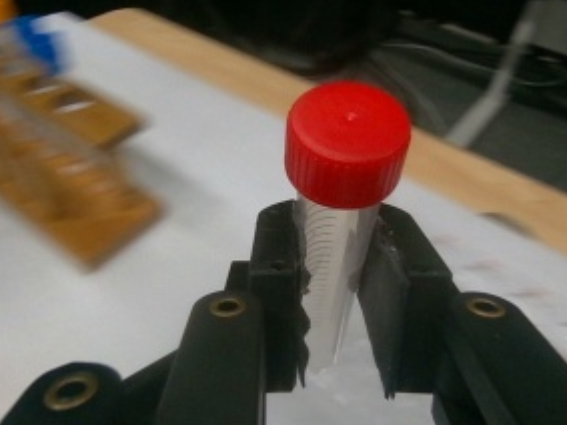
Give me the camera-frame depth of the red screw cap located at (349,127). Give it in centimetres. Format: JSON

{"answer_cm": 5.9}

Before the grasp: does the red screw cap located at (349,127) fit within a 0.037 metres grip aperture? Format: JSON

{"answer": true}

